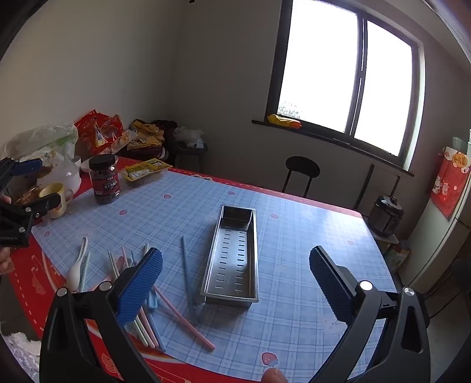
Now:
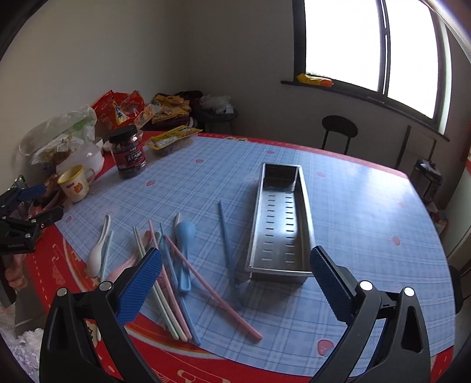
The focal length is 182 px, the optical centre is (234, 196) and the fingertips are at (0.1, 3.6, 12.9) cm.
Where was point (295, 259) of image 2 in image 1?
[243, 288]
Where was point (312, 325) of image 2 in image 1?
[256, 340]
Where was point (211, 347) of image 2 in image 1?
[174, 354]
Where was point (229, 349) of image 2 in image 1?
[188, 356]
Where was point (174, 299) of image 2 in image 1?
[143, 314]
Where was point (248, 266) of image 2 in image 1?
[203, 291]
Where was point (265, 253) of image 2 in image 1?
[218, 282]
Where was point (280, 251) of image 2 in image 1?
[231, 281]
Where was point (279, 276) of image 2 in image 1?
[229, 301]
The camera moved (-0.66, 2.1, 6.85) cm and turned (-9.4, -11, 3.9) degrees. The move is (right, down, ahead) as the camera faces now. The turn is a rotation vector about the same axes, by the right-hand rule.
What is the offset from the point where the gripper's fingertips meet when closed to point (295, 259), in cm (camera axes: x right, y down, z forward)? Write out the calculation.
Match in image 1: (243, 288)
Lens distortion: too large to triangulate
Depth ≈ 26.7 cm
Right of the camera ≈ 9.9 cm
Down from the camera ≈ 10.2 cm
From the fingertips = (right, down, depth) − fingertips = (9.9, 10.2, 26.7) − (0.1, 3.6, 12.9) = (9.8, 6.6, 13.8) cm
Between the fingers? no
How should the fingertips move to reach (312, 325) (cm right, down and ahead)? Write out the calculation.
Match in image 1: (256, 340)
Lens distortion: too large to triangulate
Depth ≈ 18.0 cm
Right of the camera ≈ 10.4 cm
Down from the camera ≈ 17.3 cm
From the fingertips = (right, down, depth) − fingertips = (10.4, 17.3, 18.0) − (0.1, 3.6, 12.9) = (10.3, 13.7, 5.1) cm
Between the fingers? no
